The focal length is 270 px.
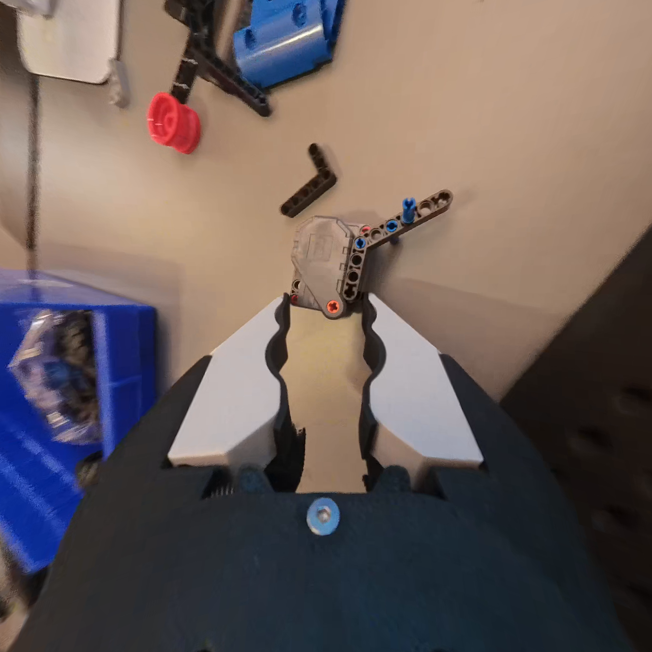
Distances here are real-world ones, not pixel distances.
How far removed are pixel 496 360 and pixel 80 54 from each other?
1.341ft

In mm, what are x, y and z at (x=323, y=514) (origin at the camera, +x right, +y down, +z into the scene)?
(0, 36, 52)

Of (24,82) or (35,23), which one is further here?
(24,82)

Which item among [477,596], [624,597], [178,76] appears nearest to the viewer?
[477,596]

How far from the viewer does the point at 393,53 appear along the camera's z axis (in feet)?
0.445

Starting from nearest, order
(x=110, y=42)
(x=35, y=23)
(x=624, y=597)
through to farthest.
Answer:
(x=624, y=597), (x=110, y=42), (x=35, y=23)

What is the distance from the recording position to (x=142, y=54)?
212 millimetres

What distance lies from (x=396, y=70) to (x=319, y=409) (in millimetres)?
196

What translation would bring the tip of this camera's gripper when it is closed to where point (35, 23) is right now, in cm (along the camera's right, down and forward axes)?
(-27.9, -27.5, 11.1)

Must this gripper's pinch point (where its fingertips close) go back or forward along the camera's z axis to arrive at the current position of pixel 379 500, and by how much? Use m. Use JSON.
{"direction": "back", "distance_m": 0.100}

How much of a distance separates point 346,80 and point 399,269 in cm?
10.6

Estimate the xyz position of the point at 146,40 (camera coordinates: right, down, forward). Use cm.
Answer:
(-13.7, -21.7, 20.8)

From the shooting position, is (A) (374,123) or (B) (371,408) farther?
(A) (374,123)

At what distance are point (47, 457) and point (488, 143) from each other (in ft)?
1.576

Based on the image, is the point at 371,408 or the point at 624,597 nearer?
the point at 371,408

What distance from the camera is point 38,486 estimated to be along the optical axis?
271 millimetres

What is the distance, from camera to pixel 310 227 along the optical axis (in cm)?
13.5

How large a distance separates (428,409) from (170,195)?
250mm

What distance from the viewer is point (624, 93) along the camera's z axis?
0.103 m

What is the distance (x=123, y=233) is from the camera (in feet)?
0.851

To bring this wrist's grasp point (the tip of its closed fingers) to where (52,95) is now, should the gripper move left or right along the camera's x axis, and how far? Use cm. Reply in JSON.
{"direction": "left", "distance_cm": 27.8}

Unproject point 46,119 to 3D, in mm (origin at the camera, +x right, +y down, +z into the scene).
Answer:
(-297, -219, 290)

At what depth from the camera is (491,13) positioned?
117 mm

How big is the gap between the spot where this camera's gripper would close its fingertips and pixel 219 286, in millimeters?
105

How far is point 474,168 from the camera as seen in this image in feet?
0.419

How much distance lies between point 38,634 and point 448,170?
7.20 inches

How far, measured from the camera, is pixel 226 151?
7.51 inches
